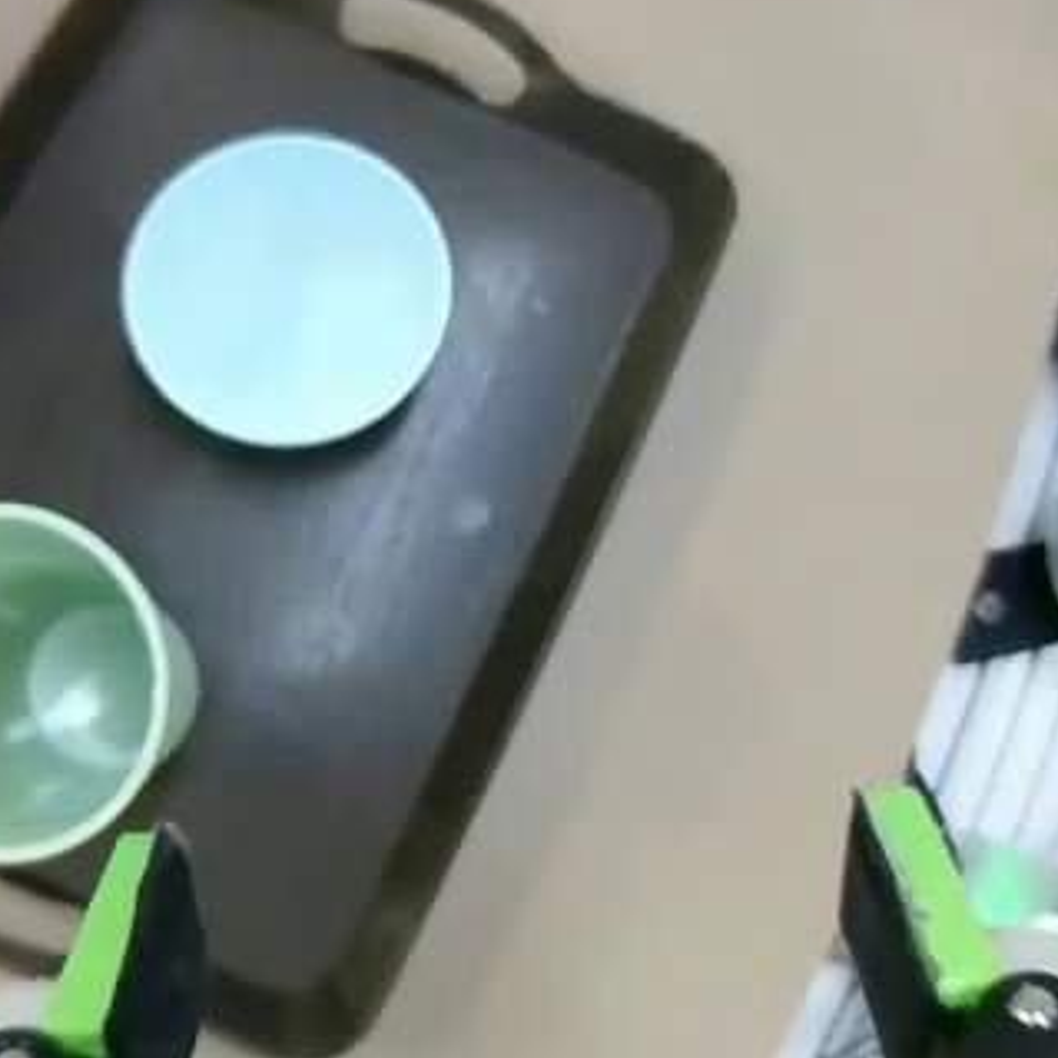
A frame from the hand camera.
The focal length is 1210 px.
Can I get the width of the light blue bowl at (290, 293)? around 115 mm
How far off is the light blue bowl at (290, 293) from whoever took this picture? around 414 mm
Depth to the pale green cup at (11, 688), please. around 411 mm
